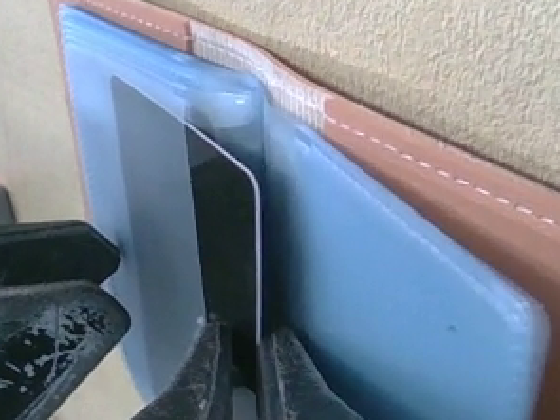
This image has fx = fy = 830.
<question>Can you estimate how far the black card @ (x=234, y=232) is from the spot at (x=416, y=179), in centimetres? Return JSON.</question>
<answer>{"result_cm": 4.0}</answer>
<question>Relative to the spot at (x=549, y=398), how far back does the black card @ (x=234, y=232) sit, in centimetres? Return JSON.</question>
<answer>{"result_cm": 3.8}</answer>
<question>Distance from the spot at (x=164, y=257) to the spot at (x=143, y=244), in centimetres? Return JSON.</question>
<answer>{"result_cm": 1.0}</answer>
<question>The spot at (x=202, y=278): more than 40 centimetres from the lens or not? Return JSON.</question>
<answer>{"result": false}</answer>
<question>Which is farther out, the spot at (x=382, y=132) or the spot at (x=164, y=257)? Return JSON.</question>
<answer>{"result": "spot at (x=164, y=257)"}</answer>
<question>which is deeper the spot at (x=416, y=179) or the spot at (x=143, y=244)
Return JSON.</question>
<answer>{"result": "spot at (x=143, y=244)"}</answer>
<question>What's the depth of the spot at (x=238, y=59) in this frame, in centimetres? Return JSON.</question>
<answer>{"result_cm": 13.9}</answer>
